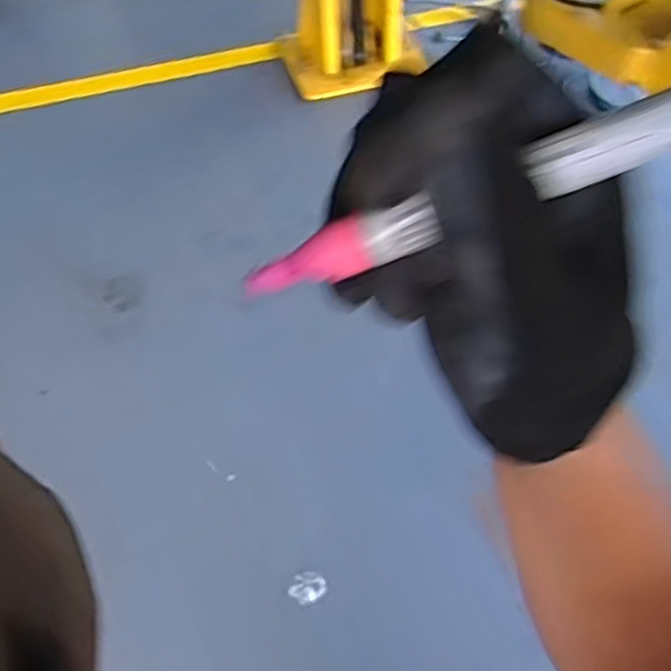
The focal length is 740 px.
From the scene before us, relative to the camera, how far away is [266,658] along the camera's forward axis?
4.682 ft

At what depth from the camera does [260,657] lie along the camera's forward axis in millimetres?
1432

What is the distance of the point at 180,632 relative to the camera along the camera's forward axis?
1443mm

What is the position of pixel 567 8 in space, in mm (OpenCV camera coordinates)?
(149, -210, 444)

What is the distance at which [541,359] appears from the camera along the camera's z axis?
186 mm

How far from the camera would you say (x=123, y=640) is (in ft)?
4.688

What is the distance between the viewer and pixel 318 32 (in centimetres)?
233.3

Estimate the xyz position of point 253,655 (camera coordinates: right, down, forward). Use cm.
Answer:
(-14.1, 57.8, 143.5)

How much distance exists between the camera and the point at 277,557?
1.526 meters

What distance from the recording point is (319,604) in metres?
1.470

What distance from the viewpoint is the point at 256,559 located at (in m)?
1.524

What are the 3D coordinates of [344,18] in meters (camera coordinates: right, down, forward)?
(0.036, -1.028, 2.299)
